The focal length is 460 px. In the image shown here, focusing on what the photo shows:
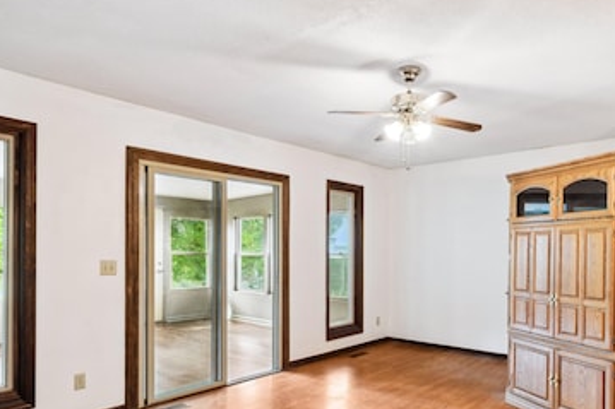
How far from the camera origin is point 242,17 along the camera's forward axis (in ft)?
8.83

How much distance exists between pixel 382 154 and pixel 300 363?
2879 mm

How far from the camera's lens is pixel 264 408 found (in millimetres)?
4008

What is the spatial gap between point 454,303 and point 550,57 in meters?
3.99

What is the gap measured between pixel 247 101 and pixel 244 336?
168 inches

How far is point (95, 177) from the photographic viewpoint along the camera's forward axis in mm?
4086

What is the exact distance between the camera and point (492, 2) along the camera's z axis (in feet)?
7.72

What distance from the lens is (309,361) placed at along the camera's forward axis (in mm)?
5613

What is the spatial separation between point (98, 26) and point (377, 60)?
166cm

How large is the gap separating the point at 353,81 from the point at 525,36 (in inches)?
48.8

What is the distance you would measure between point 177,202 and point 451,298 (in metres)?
3.80

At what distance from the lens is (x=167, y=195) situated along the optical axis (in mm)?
4948

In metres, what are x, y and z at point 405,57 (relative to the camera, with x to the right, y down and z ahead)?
(0.66, -0.95, 3.06)

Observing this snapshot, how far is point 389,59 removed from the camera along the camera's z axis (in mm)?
3092

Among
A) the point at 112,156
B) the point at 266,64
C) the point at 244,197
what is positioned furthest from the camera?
the point at 244,197

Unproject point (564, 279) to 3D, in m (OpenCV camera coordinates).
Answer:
(2.10, 0.61, 3.44)

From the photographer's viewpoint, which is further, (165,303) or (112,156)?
(165,303)

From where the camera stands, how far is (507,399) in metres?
3.89

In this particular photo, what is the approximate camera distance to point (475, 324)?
5860 millimetres

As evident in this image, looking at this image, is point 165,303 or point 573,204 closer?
point 573,204

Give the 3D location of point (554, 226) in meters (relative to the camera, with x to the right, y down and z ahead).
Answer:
(2.07, 0.19, 3.60)

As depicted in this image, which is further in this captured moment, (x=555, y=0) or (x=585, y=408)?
(x=585, y=408)

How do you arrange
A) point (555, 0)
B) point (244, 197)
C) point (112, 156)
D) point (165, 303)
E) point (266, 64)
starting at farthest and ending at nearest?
point (244, 197) > point (165, 303) > point (112, 156) > point (266, 64) > point (555, 0)
